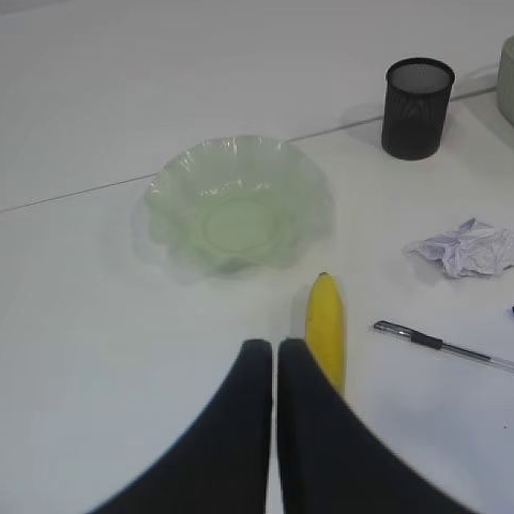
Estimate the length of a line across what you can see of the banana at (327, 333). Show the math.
Physical size: about 3.6 cm
Edge pixels: (306, 334), (342, 333)
Apparent size = sqrt((342 - 306)^2 + (334 - 333)^2) = 36 px
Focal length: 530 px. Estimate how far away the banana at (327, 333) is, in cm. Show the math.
Depth = focal length * physical size / apparent size = 530 * 3.6 / 36 = 53.0 cm
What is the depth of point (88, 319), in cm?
59.3
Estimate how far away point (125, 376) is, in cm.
54.3
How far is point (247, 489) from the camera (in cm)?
6.5
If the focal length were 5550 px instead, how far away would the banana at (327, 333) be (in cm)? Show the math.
Depth = focal length * physical size / apparent size = 5550 * 3.6 / 36 = 555.0 cm
